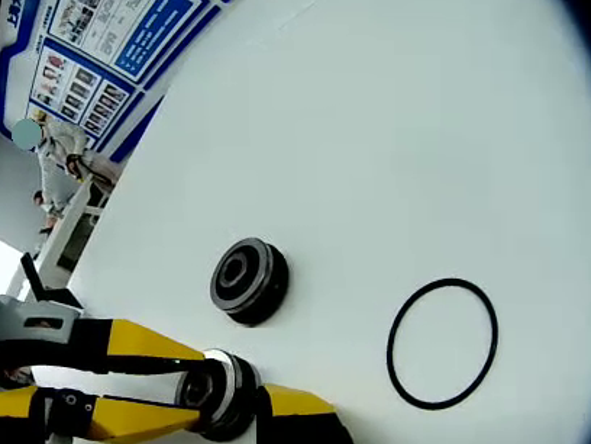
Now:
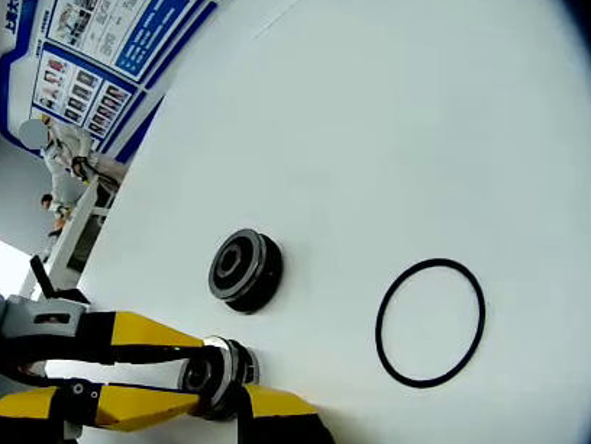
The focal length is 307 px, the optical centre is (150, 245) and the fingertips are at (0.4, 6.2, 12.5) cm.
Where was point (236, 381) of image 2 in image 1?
[239, 395]
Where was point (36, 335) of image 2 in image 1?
[26, 340]
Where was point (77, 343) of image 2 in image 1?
[70, 350]
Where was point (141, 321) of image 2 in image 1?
[138, 330]
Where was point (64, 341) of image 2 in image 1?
[56, 348]
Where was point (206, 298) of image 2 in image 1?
[207, 308]
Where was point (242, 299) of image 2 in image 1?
[246, 311]
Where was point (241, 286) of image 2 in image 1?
[246, 298]
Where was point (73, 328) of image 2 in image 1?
[66, 334]
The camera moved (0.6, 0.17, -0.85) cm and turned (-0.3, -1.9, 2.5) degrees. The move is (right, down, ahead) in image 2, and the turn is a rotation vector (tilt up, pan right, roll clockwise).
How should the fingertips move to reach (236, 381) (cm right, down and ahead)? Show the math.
Same point in image 1: (239, 395)
Lens distortion: too large to triangulate
Estimated depth ≈ 12.3 cm
Right of the camera ≈ 3.8 cm
Down from the camera ≈ 6.0 cm
Offset = (right, down, depth) − fingertips = (3.8, 6.0, 12.3) − (0.4, 6.2, 12.5) = (3.4, -0.2, -0.2) cm
If I closed now, would that point be between the fingertips? maybe
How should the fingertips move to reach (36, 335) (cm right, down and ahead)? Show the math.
Same point in image 1: (26, 340)
Lens distortion: too large to triangulate
Estimated depth ≈ 16.1 cm
Right of the camera ≈ -6.5 cm
Down from the camera ≈ 5.1 cm
Offset = (right, down, depth) − fingertips = (-6.5, 5.1, 16.1) − (0.4, 6.2, 12.5) = (-6.9, -1.1, 3.6) cm
If I closed now, would that point be between the fingertips? no
